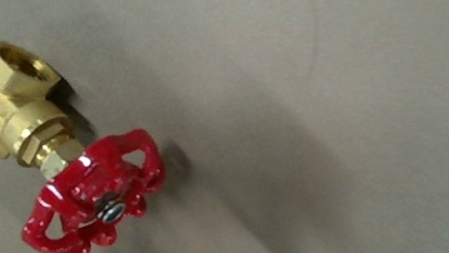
> Determine the length of the red handwheel.
close to 1.9 inches
> What depth does the camera see the red handwheel at?
5.6 inches or so.
